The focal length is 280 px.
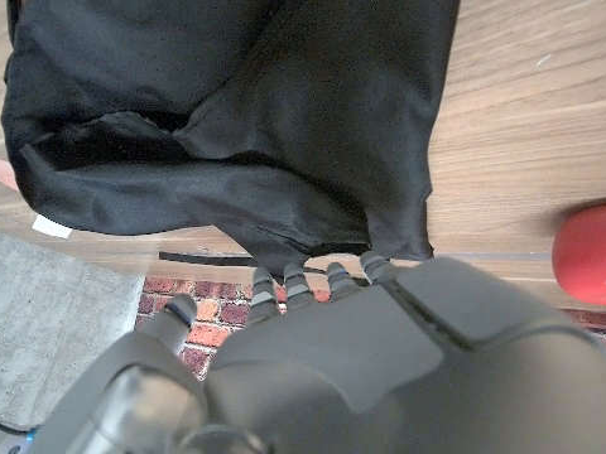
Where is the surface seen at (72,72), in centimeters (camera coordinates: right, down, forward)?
(-16.1, -10.0, 17.7)

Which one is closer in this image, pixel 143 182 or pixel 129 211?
pixel 143 182

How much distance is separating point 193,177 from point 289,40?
131 mm

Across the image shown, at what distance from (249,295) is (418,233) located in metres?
0.61

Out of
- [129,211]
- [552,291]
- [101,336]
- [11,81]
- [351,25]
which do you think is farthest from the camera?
[101,336]

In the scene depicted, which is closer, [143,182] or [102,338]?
[143,182]

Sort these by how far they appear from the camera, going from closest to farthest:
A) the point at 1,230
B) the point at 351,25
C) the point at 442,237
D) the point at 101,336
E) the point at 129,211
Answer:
1. the point at 351,25
2. the point at 129,211
3. the point at 442,237
4. the point at 1,230
5. the point at 101,336

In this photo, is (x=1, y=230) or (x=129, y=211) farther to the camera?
(x=1, y=230)

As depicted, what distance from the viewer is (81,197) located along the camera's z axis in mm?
244

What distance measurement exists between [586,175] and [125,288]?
1225 mm

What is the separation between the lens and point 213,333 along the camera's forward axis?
823mm

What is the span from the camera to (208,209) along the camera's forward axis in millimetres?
266

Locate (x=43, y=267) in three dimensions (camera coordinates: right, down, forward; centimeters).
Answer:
(-83.2, 12.1, 78.5)

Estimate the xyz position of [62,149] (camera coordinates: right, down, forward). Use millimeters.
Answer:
(-205, -61, 213)

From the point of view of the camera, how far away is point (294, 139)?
0.21 m

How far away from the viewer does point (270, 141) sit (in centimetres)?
21.5

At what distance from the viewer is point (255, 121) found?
20.0 centimetres

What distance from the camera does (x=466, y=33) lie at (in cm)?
15.6

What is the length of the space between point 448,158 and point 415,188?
31 millimetres

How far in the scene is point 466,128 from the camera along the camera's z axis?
211 mm

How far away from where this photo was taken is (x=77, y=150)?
22.0cm

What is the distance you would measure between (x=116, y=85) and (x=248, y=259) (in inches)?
15.73
